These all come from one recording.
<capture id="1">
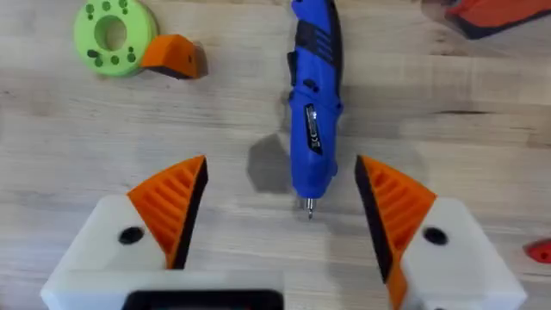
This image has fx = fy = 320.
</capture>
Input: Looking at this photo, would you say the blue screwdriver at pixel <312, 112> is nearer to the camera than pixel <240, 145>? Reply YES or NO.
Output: YES.
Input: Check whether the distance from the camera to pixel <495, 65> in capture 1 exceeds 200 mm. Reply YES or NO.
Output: YES.
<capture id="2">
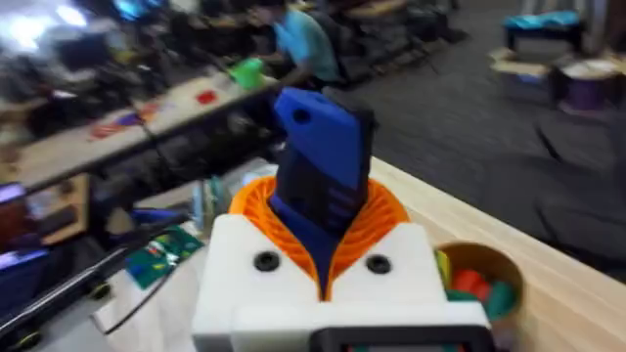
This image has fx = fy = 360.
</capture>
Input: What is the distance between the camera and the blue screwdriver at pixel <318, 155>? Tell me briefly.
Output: 162 mm or so.
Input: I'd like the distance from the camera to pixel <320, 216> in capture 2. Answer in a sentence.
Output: It's roughly 168 mm from the lens.
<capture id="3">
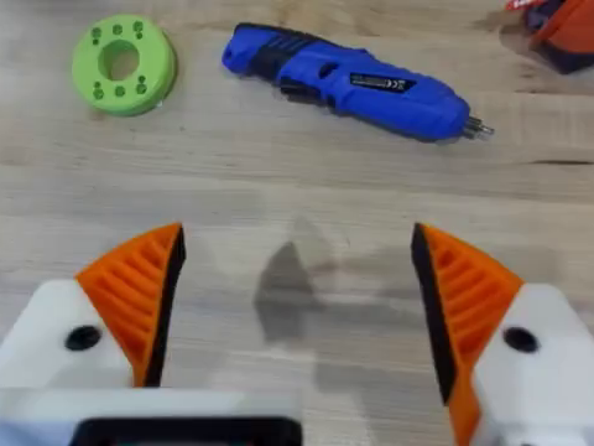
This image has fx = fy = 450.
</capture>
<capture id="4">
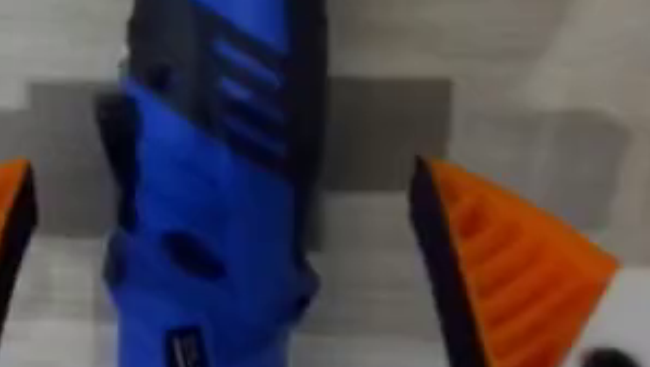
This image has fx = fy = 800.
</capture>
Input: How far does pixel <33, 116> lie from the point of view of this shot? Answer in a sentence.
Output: The camera is 207 mm from pixel <33, 116>.
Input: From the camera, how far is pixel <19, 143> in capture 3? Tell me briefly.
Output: 412 mm, roughly.
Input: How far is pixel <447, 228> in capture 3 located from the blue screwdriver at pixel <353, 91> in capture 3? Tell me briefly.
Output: 137 mm or so.
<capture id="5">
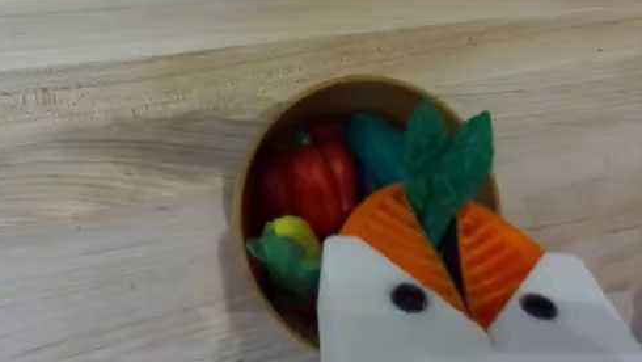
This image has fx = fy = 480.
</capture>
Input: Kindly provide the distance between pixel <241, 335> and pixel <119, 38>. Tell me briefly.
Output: About 205 mm apart.
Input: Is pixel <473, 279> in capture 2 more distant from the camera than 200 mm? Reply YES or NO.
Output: YES.
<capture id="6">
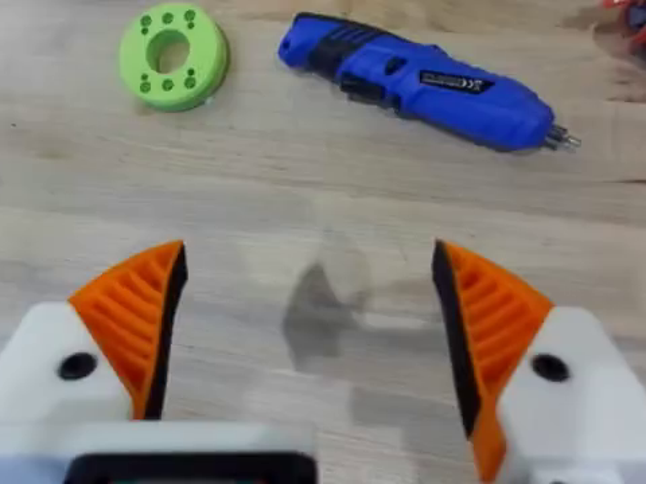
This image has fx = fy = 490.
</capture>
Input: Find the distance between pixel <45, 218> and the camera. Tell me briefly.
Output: 415 mm or so.
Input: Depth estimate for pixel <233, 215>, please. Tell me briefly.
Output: Looks like 396 mm.
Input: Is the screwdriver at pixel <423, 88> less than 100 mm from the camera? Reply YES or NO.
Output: NO.
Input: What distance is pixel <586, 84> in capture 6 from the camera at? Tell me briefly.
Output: Roughly 374 mm.
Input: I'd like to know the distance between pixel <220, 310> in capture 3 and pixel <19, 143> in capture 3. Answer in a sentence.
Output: I'd say 242 mm.
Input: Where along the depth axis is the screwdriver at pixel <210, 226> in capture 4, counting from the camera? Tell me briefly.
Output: 185 mm from the camera.
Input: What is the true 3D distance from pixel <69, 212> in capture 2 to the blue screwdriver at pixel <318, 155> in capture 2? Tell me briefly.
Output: 1544 mm
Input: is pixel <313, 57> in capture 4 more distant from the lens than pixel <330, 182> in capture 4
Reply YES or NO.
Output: NO.
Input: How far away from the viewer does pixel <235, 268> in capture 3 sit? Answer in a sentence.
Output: I'd estimate 387 mm.
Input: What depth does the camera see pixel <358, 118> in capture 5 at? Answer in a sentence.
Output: The camera is 266 mm from pixel <358, 118> in capture 5.
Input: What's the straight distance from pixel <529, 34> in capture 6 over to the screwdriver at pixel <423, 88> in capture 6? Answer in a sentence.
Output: I'd say 108 mm.
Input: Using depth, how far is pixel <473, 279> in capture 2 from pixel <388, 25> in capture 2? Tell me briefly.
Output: 4443 mm
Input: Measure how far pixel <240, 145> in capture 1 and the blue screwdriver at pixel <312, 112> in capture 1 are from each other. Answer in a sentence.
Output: The distance is about 98 mm.
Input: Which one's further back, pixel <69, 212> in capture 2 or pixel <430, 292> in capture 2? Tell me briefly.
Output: Pixel <69, 212> in capture 2, by depth.
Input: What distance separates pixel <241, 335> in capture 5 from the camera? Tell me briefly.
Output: About 305 mm from the camera.
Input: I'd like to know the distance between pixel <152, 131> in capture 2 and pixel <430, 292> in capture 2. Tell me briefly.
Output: Approximately 2309 mm.
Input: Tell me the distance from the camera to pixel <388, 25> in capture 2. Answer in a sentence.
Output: Pixel <388, 25> in capture 2 sits about 4448 mm away.
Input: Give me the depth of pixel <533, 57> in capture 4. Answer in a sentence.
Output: I'd say 221 mm.
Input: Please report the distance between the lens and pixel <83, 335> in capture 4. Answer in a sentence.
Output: The depth is 239 mm.
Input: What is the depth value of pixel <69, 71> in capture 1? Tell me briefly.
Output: 366 mm.
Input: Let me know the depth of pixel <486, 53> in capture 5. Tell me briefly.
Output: Around 372 mm.
